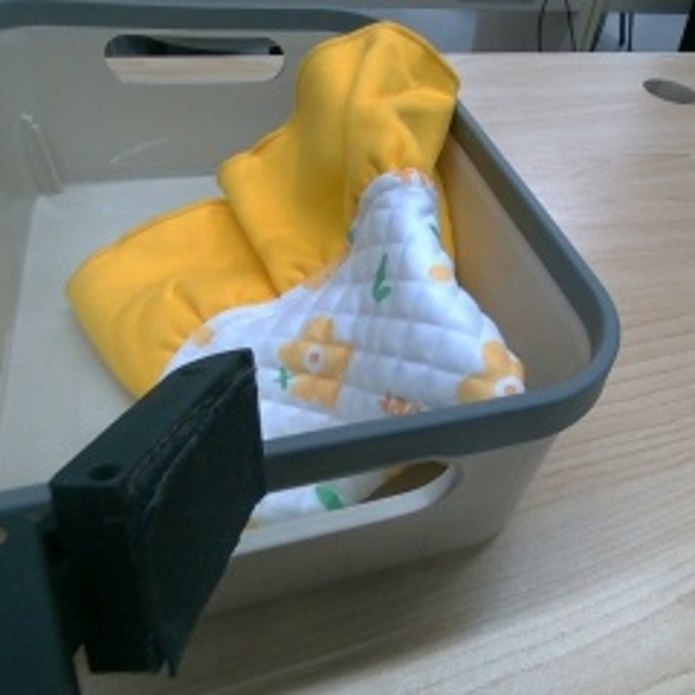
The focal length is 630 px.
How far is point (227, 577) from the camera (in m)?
0.167
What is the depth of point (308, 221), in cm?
24.1
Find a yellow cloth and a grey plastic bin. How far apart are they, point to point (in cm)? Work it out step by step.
Yellow cloth: pixel (218, 256), depth: about 25.4 cm
Grey plastic bin: pixel (33, 149), depth: about 29.8 cm
Difference across the image: about 12.0 cm
Depth difference = 29.8 - 25.4 = 4.4 cm
Distance = sqrt(difference across the image^2 + depth difference^2) = sqrt(12.0^2 + 4.4^2) = 12.8 cm
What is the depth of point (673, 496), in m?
0.243
